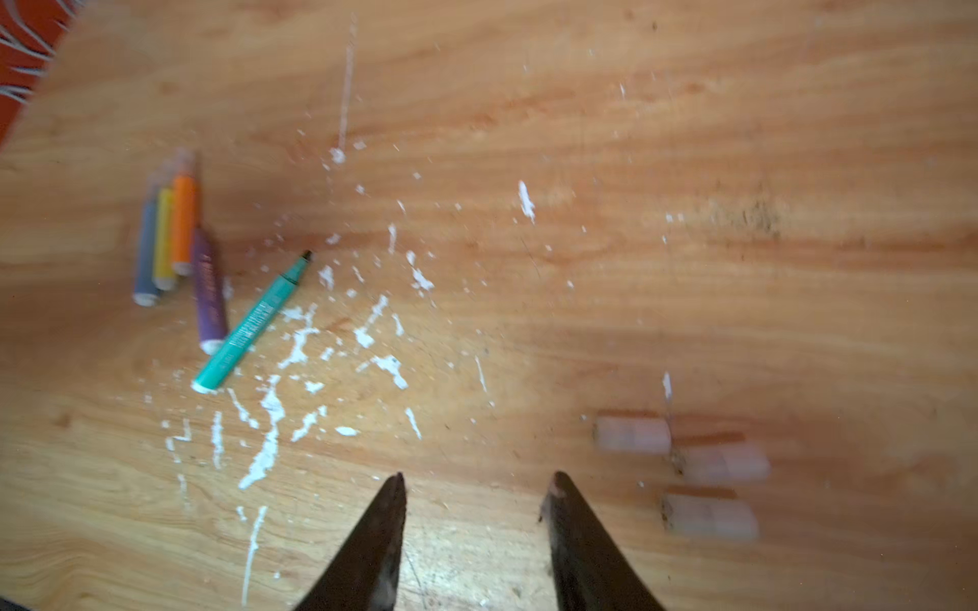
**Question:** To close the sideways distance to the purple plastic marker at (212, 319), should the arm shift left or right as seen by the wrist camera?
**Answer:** left

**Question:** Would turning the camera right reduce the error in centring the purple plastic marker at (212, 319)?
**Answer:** no

